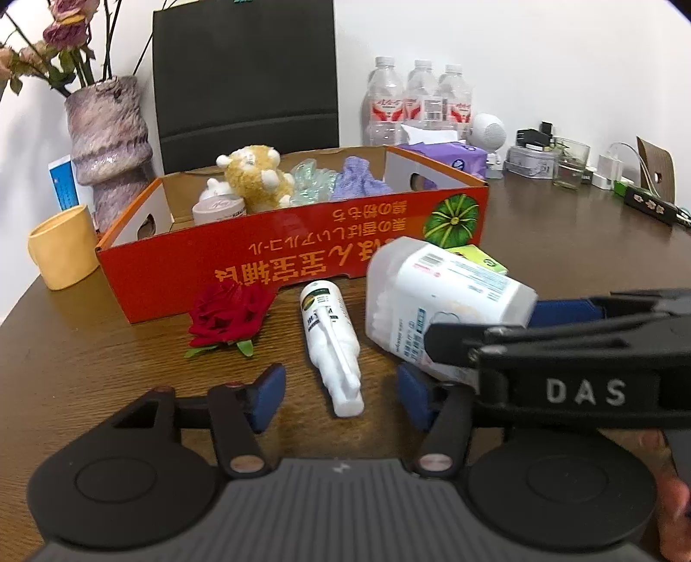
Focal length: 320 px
<question>Moving at the same steady speed straight from the camera, which could the gripper reach last, the plush toy or the white spray bottle at pixel x=332, y=346?</question>
<answer>The plush toy.</answer>
<question>If the plush toy and the white spray bottle at pixel x=332, y=346 swapped places, would the plush toy look smaller to the camera afterward?</question>
<answer>No.</answer>
<question>If the robot must leave behind whichever item appears nearer the bottom of the photo, which of the plush toy or the white spray bottle at pixel x=332, y=346 does it take?</question>
<answer>The plush toy.</answer>
<question>If this photo were flipped upside down, would the plush toy appear below the white spray bottle at pixel x=332, y=346?</question>
<answer>Yes.</answer>
